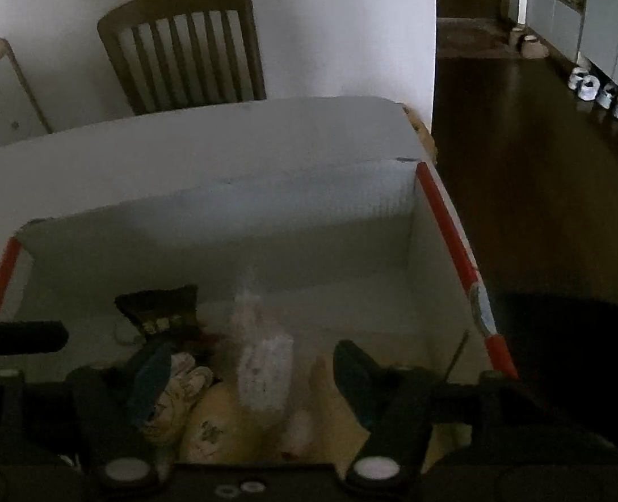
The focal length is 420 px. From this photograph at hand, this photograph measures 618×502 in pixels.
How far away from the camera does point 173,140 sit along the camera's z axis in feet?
1.528

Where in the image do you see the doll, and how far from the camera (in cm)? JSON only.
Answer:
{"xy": [177, 395], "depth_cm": 22.0}

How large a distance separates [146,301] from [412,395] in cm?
21.2

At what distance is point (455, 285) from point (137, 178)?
0.355m

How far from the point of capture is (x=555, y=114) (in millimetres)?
1707

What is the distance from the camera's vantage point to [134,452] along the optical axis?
0.192ft

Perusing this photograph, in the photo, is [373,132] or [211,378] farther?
[373,132]

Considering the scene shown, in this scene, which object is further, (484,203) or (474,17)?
(474,17)

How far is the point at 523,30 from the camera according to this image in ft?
7.055

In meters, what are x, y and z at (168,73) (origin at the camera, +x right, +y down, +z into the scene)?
(-0.390, -0.511, 1.088)

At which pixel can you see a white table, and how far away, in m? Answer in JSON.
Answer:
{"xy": [160, 146], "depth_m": 0.462}

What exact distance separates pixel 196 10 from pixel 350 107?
0.715 metres

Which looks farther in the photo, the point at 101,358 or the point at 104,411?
the point at 101,358

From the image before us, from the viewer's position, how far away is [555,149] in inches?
61.02

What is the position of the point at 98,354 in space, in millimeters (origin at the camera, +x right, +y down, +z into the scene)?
(-159, 80, 288)

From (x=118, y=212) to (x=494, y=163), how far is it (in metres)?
1.559

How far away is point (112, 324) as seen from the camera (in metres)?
0.304

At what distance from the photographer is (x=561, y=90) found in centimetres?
184.6

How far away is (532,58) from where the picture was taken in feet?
6.813
